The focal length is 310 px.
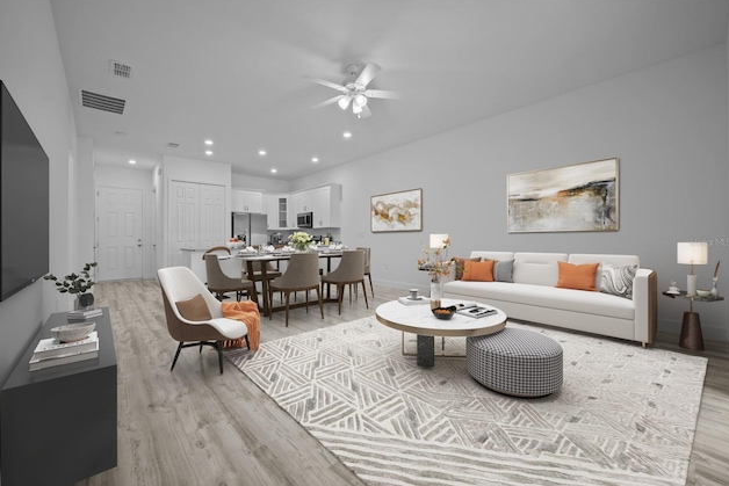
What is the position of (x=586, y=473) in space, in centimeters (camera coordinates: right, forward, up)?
(101, 144, -105)

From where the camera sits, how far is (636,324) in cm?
299

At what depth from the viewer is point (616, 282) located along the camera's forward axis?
340cm

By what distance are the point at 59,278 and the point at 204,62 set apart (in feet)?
9.03

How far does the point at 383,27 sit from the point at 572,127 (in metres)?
2.97

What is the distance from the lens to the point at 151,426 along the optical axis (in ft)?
5.94

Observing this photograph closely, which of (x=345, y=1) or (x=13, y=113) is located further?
(x=345, y=1)

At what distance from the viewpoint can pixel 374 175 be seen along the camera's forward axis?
716 centimetres

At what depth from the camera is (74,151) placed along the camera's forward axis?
193 inches

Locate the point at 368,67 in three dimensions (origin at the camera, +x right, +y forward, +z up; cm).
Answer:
(4, 312, 174)

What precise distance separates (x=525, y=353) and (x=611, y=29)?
10.2ft

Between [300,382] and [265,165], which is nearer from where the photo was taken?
[300,382]

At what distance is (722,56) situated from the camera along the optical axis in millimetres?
3178

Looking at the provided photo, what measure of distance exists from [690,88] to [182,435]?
5.49 m

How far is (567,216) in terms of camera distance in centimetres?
428

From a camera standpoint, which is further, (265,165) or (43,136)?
(265,165)

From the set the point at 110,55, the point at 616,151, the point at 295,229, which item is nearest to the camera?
the point at 110,55

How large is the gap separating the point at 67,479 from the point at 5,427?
323 mm

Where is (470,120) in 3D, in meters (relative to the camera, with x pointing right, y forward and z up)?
(1.74, 5.16, 2.02)

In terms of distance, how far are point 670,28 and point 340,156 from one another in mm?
5530

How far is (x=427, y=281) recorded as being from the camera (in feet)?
19.7

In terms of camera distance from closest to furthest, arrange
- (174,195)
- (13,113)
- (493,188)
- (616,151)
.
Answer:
(13,113) < (616,151) < (493,188) < (174,195)

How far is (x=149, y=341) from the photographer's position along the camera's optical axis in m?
3.25
